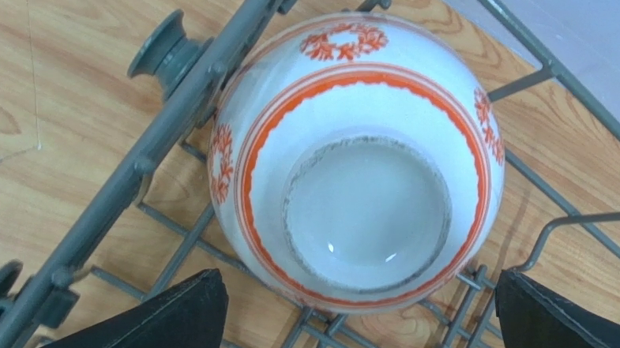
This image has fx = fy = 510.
[request] To grasp the bowl, what opening width is needed (mm)?
[reply] 97
